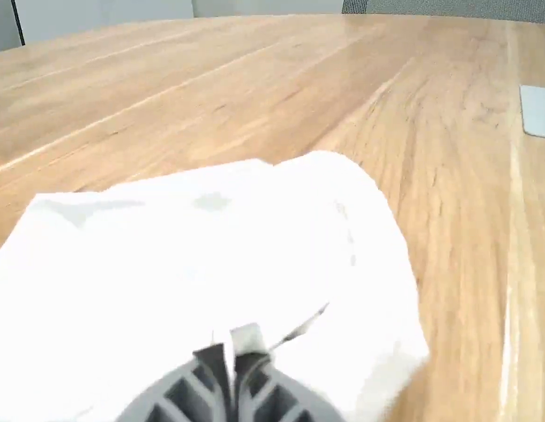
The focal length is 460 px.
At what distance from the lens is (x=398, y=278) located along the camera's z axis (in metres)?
0.133

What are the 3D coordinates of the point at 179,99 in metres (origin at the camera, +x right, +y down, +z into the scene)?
(-0.073, -0.090, 0.358)

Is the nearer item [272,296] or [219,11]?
[272,296]

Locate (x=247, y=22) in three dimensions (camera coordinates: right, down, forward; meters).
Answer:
(-0.040, -0.326, 0.782)

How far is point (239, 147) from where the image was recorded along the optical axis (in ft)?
0.860

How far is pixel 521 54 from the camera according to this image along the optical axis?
48.6 cm

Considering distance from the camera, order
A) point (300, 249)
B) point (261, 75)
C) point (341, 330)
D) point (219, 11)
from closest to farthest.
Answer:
point (341, 330) < point (300, 249) < point (261, 75) < point (219, 11)

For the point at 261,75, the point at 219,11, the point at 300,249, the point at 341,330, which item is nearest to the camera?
the point at 341,330

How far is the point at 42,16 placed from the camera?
1834 millimetres

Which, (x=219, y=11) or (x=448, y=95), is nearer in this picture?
(x=448, y=95)

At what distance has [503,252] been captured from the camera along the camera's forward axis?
0.540 feet

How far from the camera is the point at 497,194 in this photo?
0.203m

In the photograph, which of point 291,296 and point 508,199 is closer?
point 291,296

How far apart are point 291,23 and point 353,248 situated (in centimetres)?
65.7

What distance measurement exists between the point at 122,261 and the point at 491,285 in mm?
124

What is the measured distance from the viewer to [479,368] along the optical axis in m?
0.118

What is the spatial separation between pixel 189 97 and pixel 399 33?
14.66 inches

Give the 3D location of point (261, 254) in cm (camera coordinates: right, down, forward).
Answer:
(-0.3, 1.4, 15.2)

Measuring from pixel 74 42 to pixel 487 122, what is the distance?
2.192 ft

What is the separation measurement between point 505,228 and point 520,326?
0.189ft

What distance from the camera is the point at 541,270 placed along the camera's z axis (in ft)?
0.508

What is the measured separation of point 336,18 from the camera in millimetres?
774

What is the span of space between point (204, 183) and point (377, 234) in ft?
0.240
